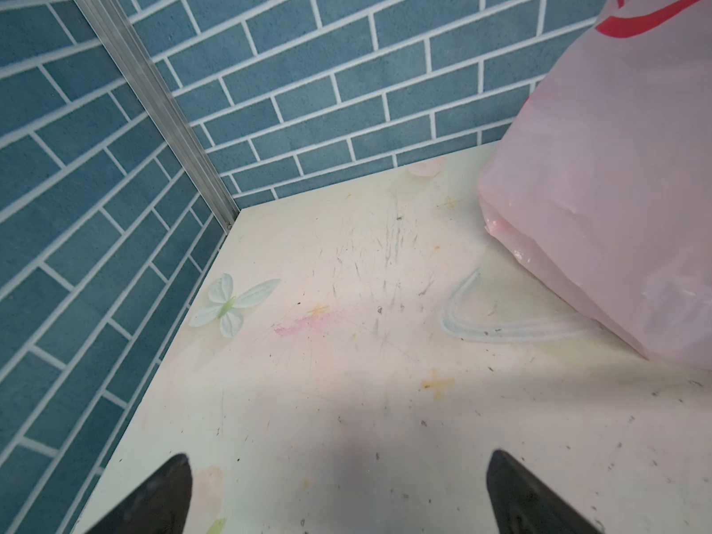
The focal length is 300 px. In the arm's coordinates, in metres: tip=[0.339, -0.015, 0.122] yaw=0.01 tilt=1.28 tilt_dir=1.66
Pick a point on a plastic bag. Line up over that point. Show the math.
Plastic bag: at (637, 209)
Where the gripper would land: (394, 530)
Offset right in the image ≈ 0.156 m
Offset up in the image ≈ 0.104 m
Image right, in the arm's axes = (cos(yaw), sin(yaw)) = (cos(0.01), sin(0.01)) = (1.000, 0.010)
Image up, in the arm's axes = (-sin(yaw), cos(yaw)) = (-0.010, 1.000)
Move = offset right × image right + offset up × image up = 0.156 × (1.000, 0.010) + 0.104 × (-0.010, 1.000) = (0.155, 0.106) m
Target = tip + move = (0.339, -0.015) + (0.155, 0.106) = (0.494, 0.091) m
Distance to move = √(0.155² + 0.106²) = 0.188 m
Lined up before the move (within 0.02 m)? 0.188 ≥ 0.02, so no
